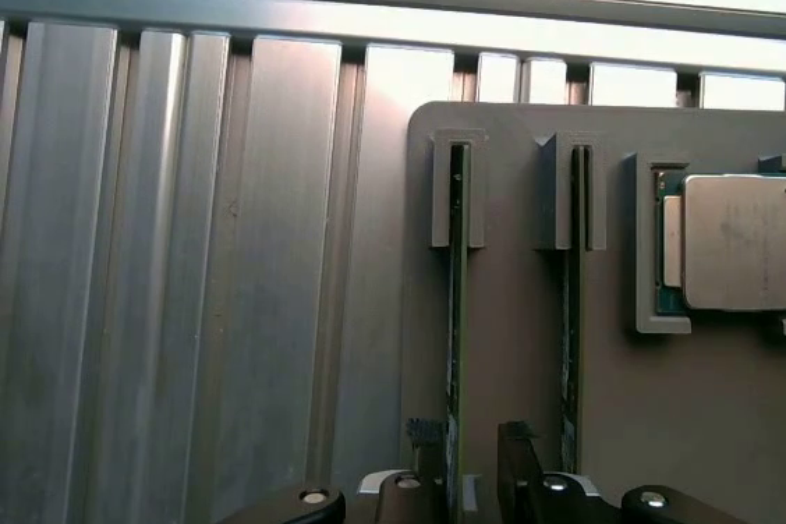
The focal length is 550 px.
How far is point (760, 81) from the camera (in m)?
0.197
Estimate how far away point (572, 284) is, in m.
0.171
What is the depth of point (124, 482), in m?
0.185
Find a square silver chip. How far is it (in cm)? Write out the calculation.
Location: (742, 259)
Endpoints: (741, 310), (743, 176)
Size in the image = √((743 - 741)² + (310 - 176)²) = 134 px
Real size ≈ 4.2 cm
Depth = focal length · real size / size in the image = 550 · 4.2 / 134 = 17.2 cm
